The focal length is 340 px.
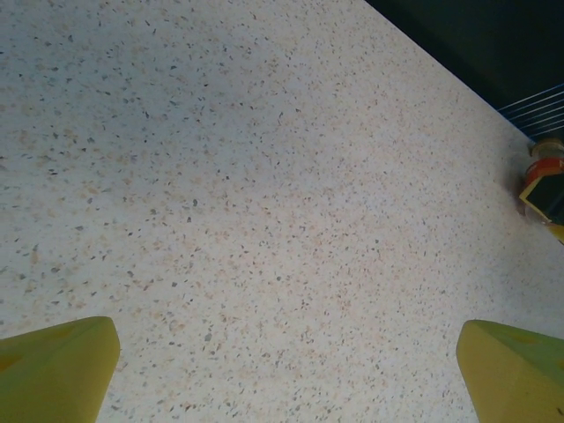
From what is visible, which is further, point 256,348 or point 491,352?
point 256,348

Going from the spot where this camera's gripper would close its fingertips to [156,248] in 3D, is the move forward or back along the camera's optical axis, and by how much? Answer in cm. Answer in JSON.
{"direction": "forward", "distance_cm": 10.8}

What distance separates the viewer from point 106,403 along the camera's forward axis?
17.4 cm

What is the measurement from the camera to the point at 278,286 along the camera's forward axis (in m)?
0.243

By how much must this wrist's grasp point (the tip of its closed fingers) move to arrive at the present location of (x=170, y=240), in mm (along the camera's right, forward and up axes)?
(-68, 113, 17)

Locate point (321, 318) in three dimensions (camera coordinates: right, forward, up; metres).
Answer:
(0.030, 0.259, -0.081)

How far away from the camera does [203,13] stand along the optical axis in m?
0.246

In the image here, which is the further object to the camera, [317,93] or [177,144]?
[317,93]

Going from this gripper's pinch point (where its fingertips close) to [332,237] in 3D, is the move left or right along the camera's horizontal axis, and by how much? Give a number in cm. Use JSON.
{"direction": "right", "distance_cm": 4.0}

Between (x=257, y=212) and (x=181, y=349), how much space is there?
10.0cm

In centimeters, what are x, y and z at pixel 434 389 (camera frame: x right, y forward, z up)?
(14.4, 31.9, -16.8)

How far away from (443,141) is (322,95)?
0.187 metres

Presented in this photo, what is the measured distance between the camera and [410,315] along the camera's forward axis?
317 mm

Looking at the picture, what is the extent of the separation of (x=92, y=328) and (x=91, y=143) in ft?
0.460

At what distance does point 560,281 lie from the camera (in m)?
0.526

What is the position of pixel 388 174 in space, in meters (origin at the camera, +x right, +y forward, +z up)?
(0.103, 0.334, 0.036)

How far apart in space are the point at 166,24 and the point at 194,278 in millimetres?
169

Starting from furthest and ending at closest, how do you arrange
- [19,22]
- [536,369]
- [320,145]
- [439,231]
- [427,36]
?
[427,36], [439,231], [320,145], [19,22], [536,369]

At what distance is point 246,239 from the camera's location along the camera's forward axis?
0.771ft

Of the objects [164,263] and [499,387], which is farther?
[164,263]

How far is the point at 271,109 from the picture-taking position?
26.6 centimetres

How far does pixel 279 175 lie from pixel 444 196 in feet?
0.729

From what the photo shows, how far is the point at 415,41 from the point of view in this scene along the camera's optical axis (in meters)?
0.425

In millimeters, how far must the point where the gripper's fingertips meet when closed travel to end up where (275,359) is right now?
154

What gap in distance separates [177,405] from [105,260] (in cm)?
9.2

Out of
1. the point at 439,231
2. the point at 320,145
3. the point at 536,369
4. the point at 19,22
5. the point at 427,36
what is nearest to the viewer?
the point at 536,369

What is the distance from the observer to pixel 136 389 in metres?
0.183
